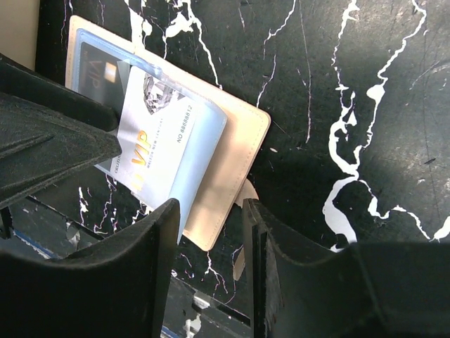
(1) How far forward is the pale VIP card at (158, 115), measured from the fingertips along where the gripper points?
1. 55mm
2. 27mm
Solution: 1
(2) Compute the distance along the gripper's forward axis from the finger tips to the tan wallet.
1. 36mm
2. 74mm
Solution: 1
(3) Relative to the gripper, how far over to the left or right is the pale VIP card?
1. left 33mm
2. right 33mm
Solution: 1
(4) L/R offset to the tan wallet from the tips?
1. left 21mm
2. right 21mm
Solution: 2
